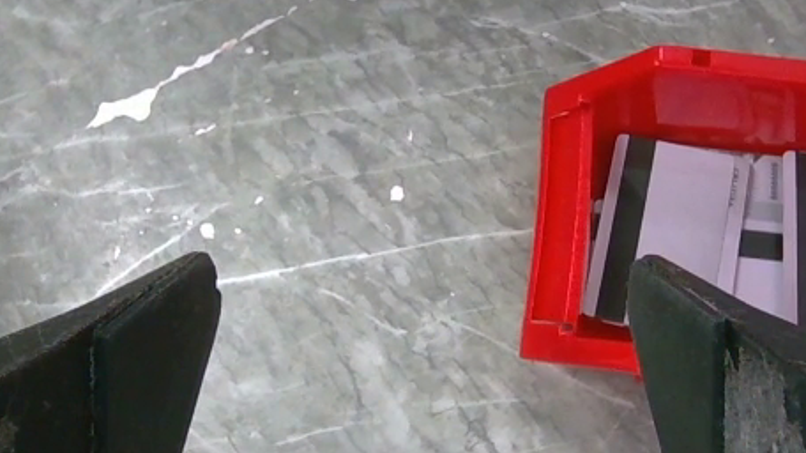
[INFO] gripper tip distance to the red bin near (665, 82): 16.1 centimeters
